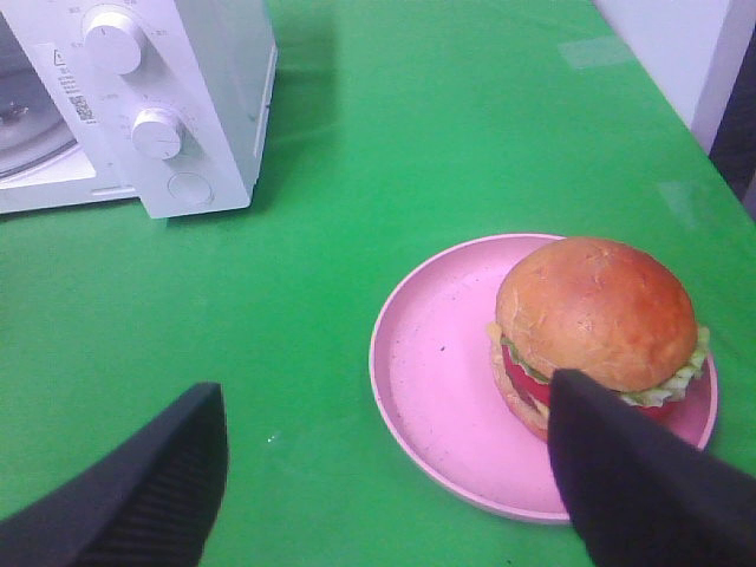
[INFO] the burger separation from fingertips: 21.6cm.
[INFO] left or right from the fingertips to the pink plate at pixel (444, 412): Right.
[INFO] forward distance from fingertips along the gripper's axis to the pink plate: 22.4cm.
